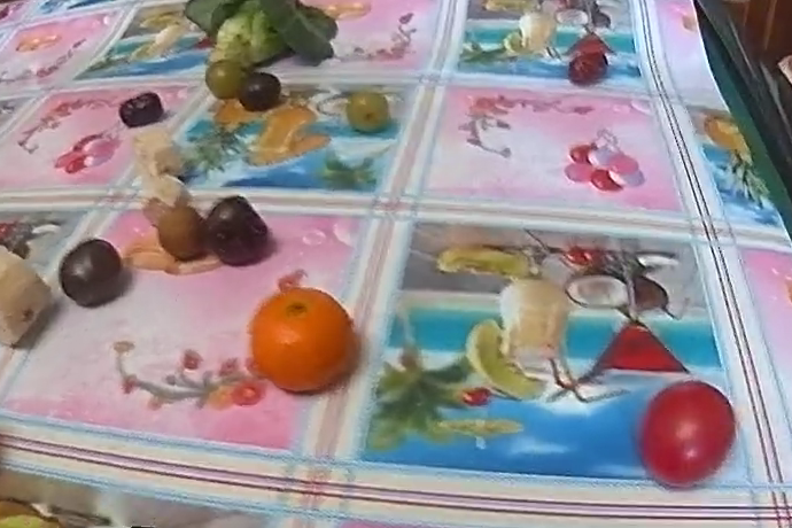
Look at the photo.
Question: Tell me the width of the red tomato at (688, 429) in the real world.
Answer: About 1.2 inches

